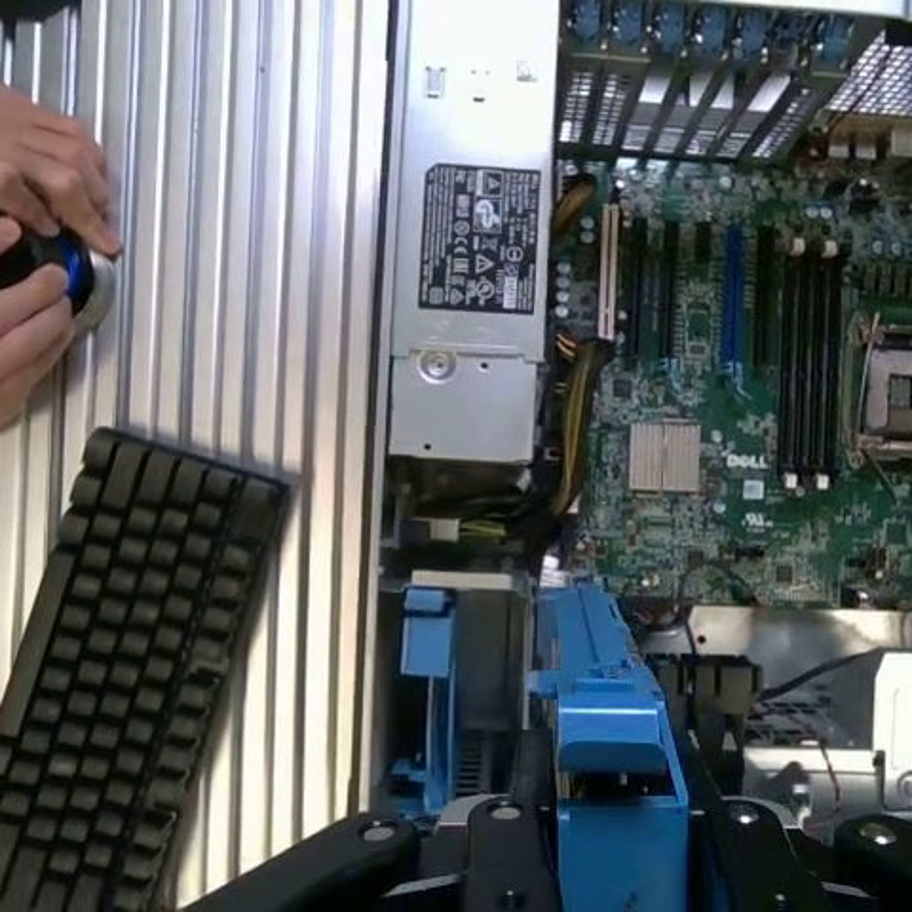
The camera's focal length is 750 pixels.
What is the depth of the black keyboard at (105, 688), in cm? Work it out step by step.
True size: about 12.1 cm
Opposite edges: (17, 658), (209, 723)
Size in pixels = sqrt((209 - 17)^2 + (723 - 658)^2) = 203 px
Distance = focal length * true size / size in pixels = 750 * 12.1 / 203 = 44.7 cm
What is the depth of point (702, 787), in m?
0.109
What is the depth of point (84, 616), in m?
0.437
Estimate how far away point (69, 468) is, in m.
0.468
